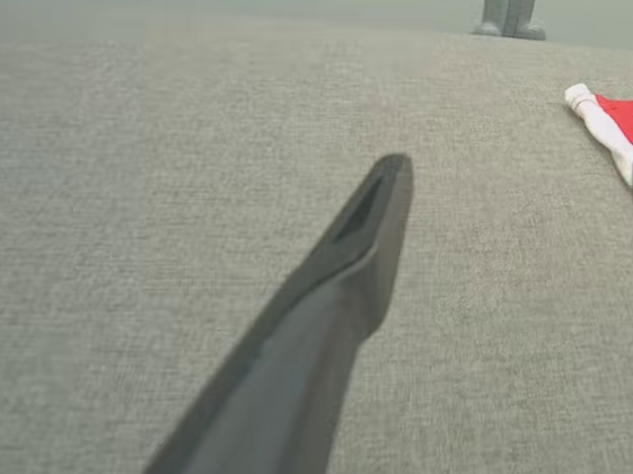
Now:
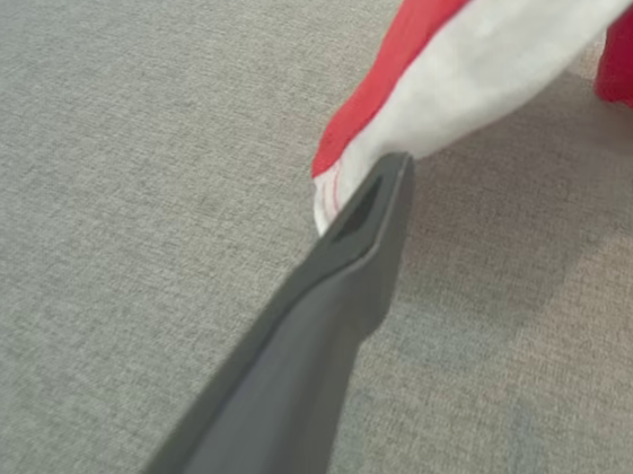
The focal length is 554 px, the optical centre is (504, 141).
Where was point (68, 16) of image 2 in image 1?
out of view
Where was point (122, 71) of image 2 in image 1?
out of view
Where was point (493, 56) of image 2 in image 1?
moved
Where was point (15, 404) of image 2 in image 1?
out of view
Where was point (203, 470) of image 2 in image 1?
on the gripper
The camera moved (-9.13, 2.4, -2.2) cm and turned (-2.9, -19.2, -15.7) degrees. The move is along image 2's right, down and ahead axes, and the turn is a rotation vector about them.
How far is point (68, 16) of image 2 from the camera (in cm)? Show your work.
Match in image 1: out of view, so can't triangulate
Depth ≈ 25.3 cm
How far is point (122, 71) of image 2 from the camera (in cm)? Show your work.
Match in image 1: out of view, so can't triangulate
Depth ≈ 22.7 cm
